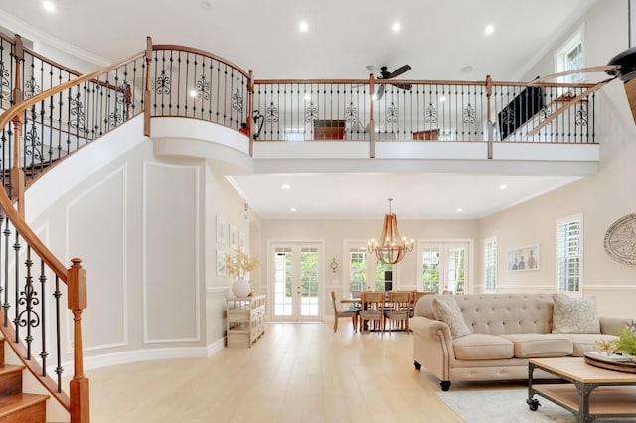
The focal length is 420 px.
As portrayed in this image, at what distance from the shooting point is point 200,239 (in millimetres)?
6023

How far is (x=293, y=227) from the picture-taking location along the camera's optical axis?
11883 mm

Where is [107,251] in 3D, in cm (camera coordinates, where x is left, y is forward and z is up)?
(270, 534, -52)

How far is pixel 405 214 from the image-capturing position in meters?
11.6

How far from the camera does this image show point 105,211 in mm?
5336

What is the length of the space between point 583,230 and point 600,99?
2100 mm

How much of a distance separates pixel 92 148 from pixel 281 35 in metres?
4.04

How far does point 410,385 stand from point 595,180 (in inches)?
183

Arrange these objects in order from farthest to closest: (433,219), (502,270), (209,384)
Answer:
(433,219), (502,270), (209,384)

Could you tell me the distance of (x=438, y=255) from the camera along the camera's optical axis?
1205 cm

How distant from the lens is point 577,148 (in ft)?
21.5

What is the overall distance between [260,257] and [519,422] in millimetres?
8878

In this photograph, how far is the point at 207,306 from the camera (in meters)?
5.97

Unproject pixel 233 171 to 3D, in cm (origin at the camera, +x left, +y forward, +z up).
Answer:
(133, 653, 63)

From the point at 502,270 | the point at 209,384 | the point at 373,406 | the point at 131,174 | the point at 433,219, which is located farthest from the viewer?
the point at 433,219

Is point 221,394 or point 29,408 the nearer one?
point 29,408

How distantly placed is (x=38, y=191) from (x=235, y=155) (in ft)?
8.47

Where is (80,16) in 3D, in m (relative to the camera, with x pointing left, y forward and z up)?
(3.90, 6.84, 3.22)

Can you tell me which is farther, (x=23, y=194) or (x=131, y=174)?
(x=131, y=174)

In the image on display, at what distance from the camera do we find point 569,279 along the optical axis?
7230 millimetres

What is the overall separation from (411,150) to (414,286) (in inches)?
247

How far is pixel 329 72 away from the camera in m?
8.99
